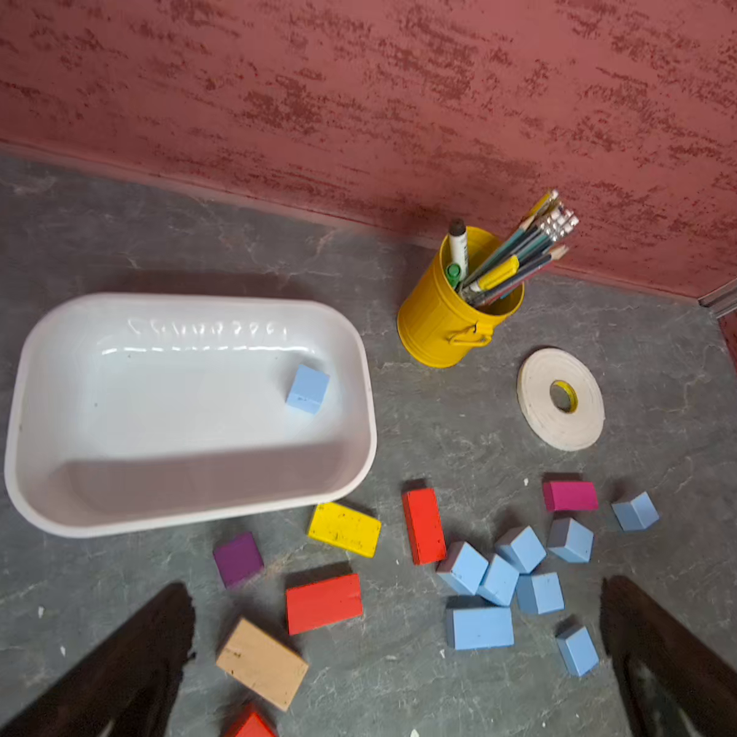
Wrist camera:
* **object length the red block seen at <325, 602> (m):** 0.06
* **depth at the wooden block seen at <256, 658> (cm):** 29
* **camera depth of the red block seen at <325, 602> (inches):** 13
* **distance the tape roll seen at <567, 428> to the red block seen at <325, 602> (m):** 0.33
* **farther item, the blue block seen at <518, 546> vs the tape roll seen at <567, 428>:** tape roll
